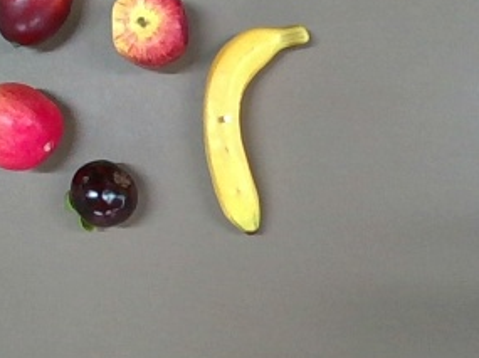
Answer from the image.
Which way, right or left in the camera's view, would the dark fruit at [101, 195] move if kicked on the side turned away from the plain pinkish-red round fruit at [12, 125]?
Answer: left
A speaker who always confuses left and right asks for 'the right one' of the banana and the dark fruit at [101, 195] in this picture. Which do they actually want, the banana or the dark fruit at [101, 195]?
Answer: the dark fruit
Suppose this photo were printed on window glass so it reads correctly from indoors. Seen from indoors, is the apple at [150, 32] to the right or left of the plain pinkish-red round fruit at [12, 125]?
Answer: right
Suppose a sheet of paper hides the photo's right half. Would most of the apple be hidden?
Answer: no
